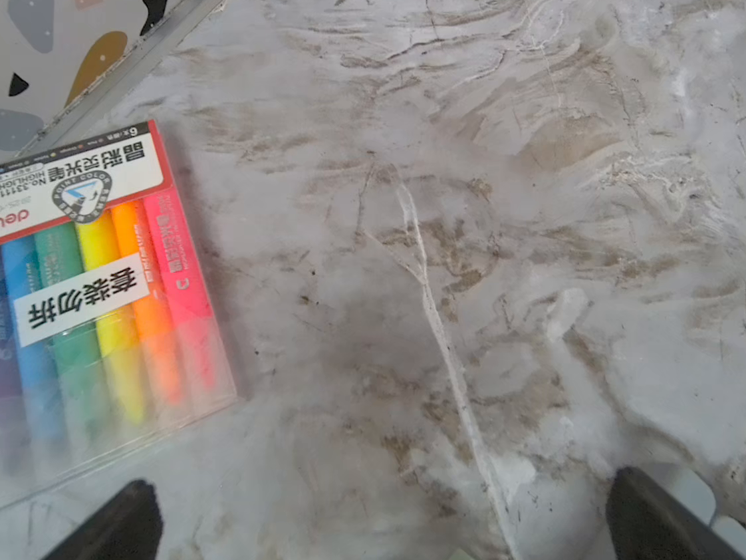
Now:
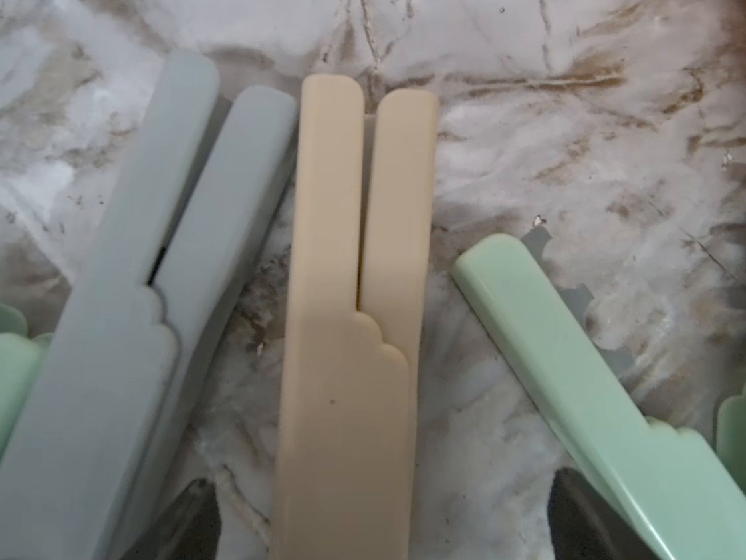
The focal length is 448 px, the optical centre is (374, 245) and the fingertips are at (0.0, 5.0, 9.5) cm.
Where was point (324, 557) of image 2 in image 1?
out of view
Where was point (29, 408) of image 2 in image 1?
out of view
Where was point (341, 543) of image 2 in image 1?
out of view
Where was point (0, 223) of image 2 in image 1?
[476, 487]
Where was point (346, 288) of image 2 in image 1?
out of view
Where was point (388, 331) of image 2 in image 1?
out of view
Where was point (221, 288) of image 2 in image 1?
out of view
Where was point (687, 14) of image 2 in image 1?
out of view
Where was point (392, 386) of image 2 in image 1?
out of view
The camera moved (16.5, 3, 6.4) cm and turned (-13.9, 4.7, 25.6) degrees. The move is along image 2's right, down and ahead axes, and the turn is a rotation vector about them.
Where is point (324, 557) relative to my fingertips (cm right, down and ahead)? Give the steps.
Match in image 1: out of view, so can't triangulate
Depth by eye: about 9.6 cm
Right of the camera: about -1.1 cm
Down from the camera: about 6.2 cm
Offset = (right, down, depth) - fingertips = (-1.1, 6.2, 9.6) - (0.0, 5.0, 9.5) = (-1.1, 1.2, 0.1) cm
Between the fingers? maybe
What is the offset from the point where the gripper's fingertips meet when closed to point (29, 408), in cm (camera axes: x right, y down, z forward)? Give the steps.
Match in image 1: out of view, so can't triangulate
Depth by eye: about 10.1 cm
Right of the camera: about -7.8 cm
Down from the camera: about 3.4 cm
Offset = (right, down, depth) - fingertips = (-7.8, 3.4, 10.1) - (0.0, 5.0, 9.5) = (-7.8, -1.6, 0.6) cm
Between the fingers? no
